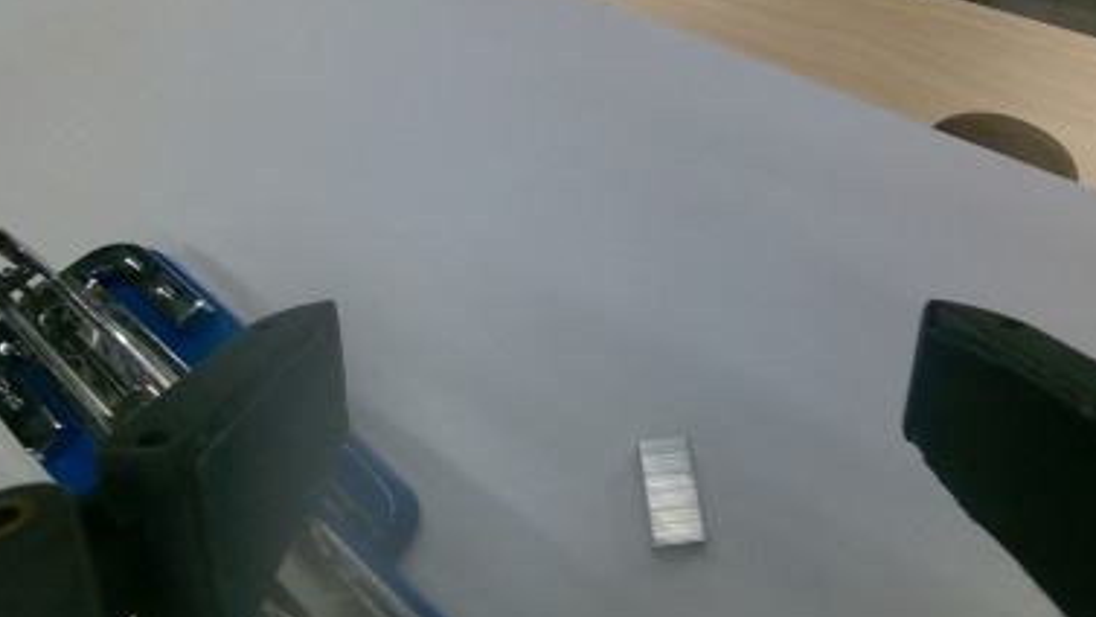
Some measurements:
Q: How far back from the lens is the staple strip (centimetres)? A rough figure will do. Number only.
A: 15
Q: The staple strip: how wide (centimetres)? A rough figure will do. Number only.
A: 1
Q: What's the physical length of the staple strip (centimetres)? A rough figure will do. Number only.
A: 2
